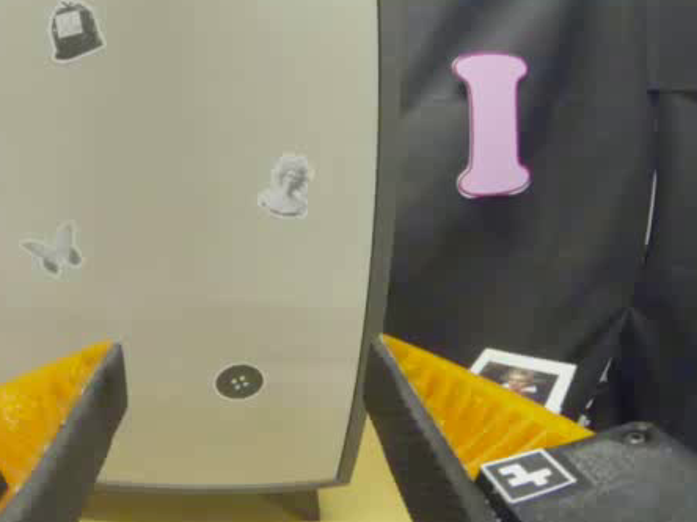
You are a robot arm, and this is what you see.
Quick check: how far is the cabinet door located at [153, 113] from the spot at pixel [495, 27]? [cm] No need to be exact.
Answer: 83 centimeters.
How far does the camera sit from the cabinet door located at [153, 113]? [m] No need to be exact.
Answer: 0.31 meters.
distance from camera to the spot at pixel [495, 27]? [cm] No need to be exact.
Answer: 88 centimeters.
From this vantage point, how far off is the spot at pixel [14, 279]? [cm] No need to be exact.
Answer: 32 centimeters.
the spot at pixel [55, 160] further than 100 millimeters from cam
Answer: Yes.
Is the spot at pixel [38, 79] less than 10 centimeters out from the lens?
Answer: No.
